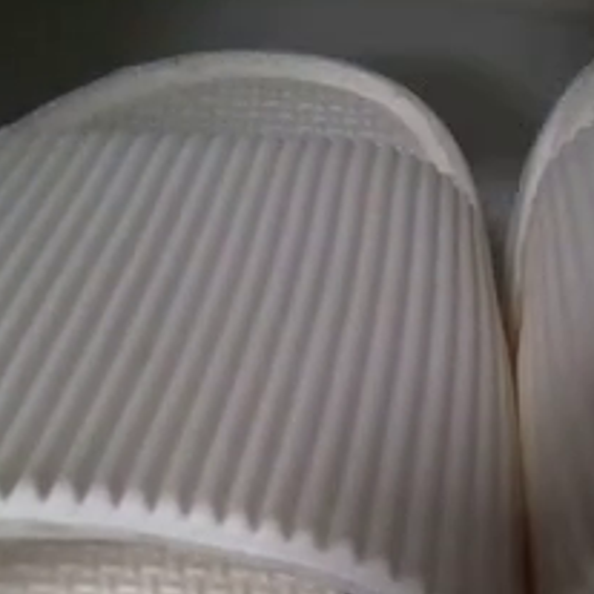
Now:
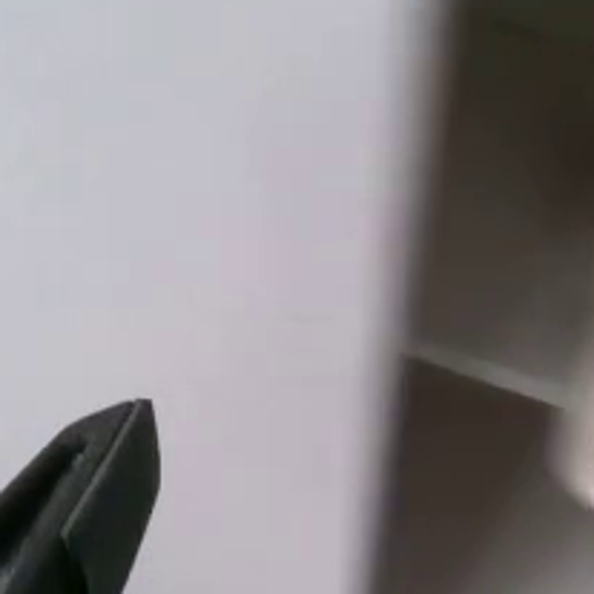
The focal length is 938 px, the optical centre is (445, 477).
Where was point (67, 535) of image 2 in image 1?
on the gripper
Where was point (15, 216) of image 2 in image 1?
out of view
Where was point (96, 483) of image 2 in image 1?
on the gripper
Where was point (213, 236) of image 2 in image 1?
out of view
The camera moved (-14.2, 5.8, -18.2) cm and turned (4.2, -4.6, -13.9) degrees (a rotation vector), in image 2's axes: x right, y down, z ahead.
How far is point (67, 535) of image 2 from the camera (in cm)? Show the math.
Same point in image 1: it moves with the camera, so can't triangulate
Depth by eye ≈ 10.2 cm
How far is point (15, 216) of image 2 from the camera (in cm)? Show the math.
Same point in image 1: out of view, so can't triangulate
Depth by eye ≈ 25.1 cm
